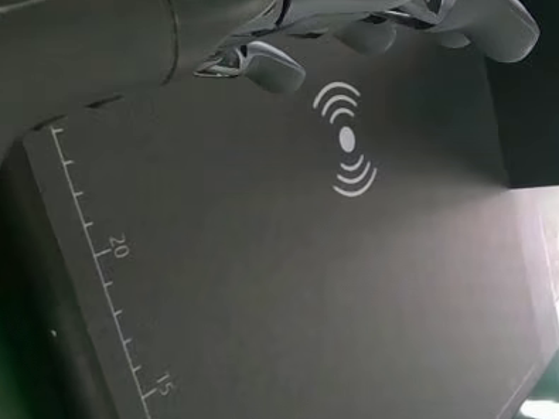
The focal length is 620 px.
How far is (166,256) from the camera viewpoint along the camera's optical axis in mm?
216

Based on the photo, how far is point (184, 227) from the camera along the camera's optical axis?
8.73 inches

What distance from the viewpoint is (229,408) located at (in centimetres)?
23.3

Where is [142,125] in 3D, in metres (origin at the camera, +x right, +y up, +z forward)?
(-0.044, 0.028, 0.210)

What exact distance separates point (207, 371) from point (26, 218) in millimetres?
82

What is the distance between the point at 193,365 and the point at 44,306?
0.177ft

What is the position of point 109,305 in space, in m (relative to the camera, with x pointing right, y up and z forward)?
(-0.052, -0.030, 0.202)

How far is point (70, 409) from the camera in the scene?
0.671ft

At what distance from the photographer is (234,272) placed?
0.238 meters

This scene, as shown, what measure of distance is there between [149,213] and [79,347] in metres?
0.047

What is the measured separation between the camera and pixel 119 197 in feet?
0.669

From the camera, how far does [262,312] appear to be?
249 millimetres

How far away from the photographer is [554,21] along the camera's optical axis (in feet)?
1.192

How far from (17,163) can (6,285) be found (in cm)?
3.8

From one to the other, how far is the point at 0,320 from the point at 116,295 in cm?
3.4

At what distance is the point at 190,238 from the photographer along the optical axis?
0.224 metres

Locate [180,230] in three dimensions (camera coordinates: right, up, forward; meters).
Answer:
(-0.033, -0.007, 0.220)

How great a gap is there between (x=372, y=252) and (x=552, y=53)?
188mm
